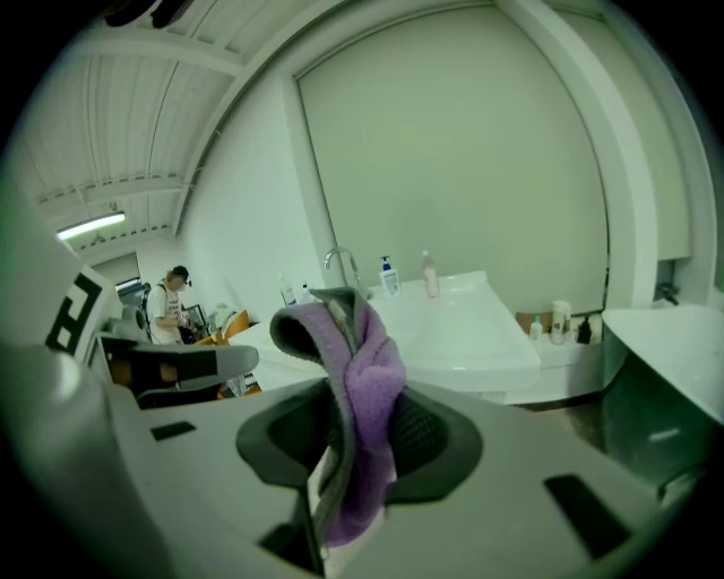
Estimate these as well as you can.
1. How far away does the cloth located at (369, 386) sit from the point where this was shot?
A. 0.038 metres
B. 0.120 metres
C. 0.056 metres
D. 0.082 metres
D
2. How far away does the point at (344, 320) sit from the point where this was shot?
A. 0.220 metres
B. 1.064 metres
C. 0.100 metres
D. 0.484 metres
C
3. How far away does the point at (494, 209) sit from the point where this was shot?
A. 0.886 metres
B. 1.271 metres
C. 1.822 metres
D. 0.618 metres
D
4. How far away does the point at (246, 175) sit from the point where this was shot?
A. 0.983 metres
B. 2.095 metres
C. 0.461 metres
A
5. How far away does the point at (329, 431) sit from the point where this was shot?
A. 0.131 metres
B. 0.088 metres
B
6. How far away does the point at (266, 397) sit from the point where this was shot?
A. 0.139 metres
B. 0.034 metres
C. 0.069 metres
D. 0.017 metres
C
